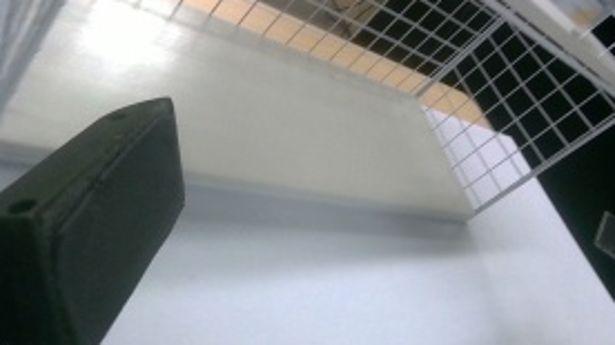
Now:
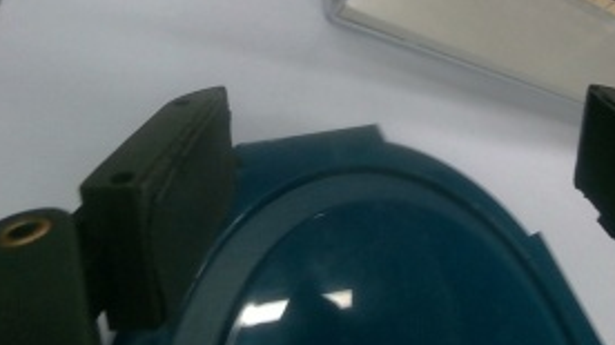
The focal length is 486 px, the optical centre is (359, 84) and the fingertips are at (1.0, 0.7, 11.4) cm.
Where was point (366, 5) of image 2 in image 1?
[35, 130]
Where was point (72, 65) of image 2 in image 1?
out of view
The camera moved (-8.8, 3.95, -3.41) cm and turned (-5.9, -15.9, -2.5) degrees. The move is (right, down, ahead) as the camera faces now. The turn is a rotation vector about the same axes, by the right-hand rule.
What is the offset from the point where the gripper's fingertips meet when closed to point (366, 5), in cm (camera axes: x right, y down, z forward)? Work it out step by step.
In image 1: (35, 130)
Lens distortion: small
Without the rotation = (35, 130) rotated by (5.9, 15.9, 2.5) degrees = (203, 67)
Disparity in x = 203 - 366 = -163 px
Pixels from centre = 203 - 359 = -156 px
Depth = (focal length * move right - pixels from centre * move ahead) / disparity = (486 * (-8.8) - (-156) * (-3.41)) / (-163) = (-4276.8 - 531.96) / (-163) = -4808.76 / (-163) = 29.5 cm
Right of the camera = (x - centre x) * depth / focal length = (366 - 359) * 29.5 / 486 = 0.4 cm
Down from the camera = (y - centre y) * depth / focal length = (5 - 84) * 29.5 / 486 = -4.8 cm
From the fingertips = (right, down, depth) - fingertips = (0.4, -4.8, 29.5) - (1.0, 0.7, 11.4) = (-0.6, -5.5, 18.1) cm
Would closing now pinch that exact spot? no
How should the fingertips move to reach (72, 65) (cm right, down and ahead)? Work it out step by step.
In image 1: out of view, so can't triangulate
Estimated depth ~ 19.0 cm
Right of the camera = (x - centre x) * depth / focal length = (72 - 359) * 19.0 / 486 = -11.2 cm
Down from the camera = (y - centre y) * depth / focal length = (65 - 84) * 19.0 / 486 = -0.7 cm
From the fingertips = (right, down, depth) - fingertips = (-11.2, -0.7, 19.0) - (1.0, 0.7, 11.4) = (-12.2, -1.4, 7.6) cm
Would closing now pinch that exact spot? no
